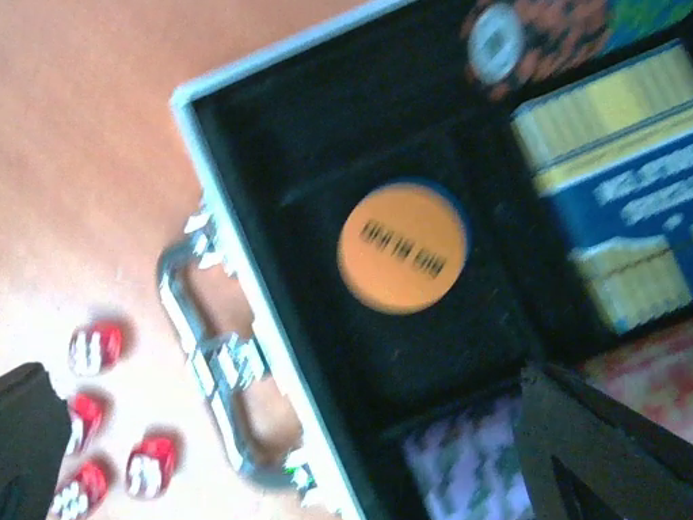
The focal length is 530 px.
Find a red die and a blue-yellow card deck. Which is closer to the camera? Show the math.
Red die: at (153, 460), depth ≈ 22.2 cm
Blue-yellow card deck: at (617, 145), depth ≈ 19.6 cm
Compare the depths: 19.6 < 22.2
Answer: blue-yellow card deck
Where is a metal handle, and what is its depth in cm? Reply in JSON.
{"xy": [225, 363], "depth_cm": 20.7}
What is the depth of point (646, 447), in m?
0.063
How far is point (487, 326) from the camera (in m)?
0.214
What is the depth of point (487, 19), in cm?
20.2
